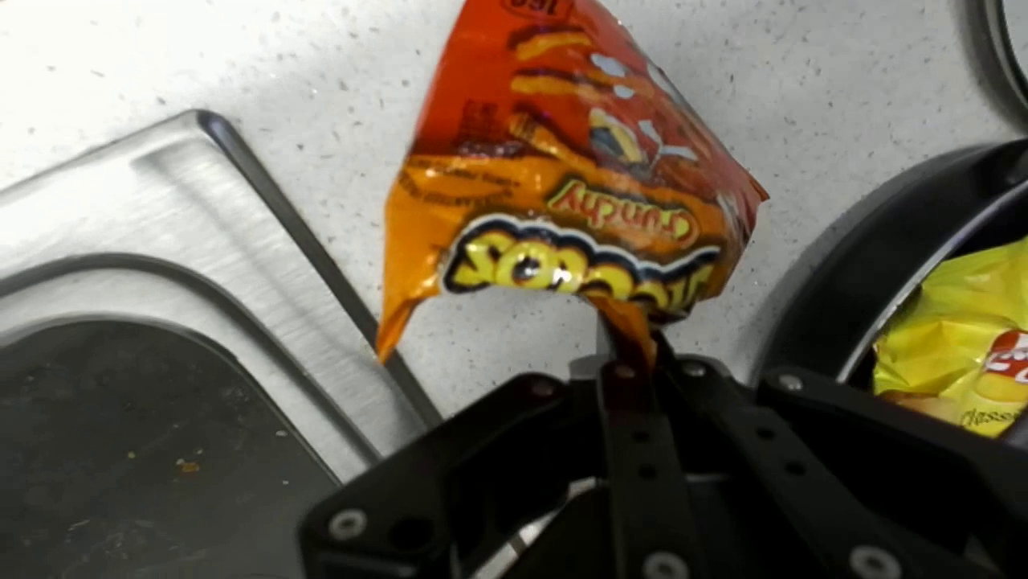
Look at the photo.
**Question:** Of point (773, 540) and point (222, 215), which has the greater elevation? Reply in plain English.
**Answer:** It's point (773, 540).

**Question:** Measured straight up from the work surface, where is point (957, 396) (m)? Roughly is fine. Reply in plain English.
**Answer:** Its height is 0.05 meters.

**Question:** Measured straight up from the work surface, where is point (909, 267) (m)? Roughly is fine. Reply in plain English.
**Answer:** Its height is 0.05 meters.

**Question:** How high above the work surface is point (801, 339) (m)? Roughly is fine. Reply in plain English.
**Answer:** It's 0.03 meters up.

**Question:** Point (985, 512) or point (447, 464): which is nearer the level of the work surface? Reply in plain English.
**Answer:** Point (447, 464) is lower.

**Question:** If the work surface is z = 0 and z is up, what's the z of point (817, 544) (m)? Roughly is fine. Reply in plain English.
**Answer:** It's 0.17 meters up.

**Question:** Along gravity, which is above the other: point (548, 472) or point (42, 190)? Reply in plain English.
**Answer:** It's point (548, 472).

